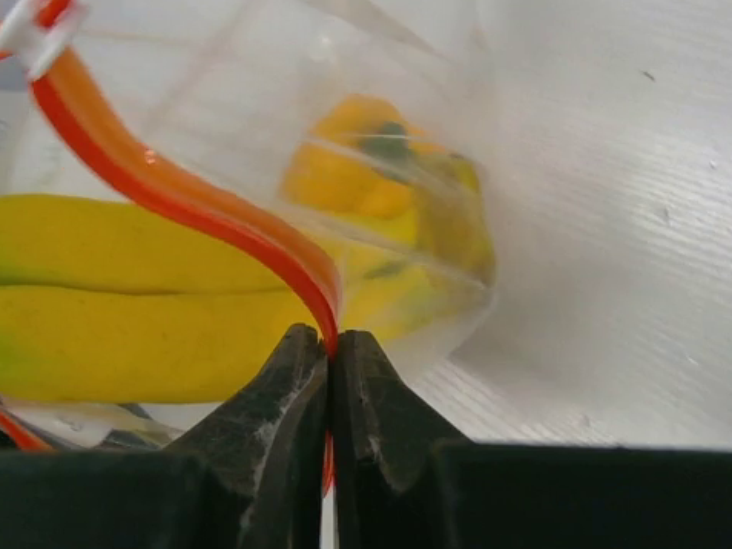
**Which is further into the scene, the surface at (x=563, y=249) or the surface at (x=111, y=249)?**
the surface at (x=563, y=249)

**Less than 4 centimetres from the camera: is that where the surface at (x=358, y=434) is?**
no

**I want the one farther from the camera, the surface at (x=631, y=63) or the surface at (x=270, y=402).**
the surface at (x=631, y=63)

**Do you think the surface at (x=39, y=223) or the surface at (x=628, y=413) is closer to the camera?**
the surface at (x=39, y=223)

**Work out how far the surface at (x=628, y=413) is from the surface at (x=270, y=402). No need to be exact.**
22 centimetres

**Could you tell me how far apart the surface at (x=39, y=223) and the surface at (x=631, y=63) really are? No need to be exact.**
25 centimetres

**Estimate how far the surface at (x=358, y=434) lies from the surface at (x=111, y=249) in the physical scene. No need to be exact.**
10 centimetres

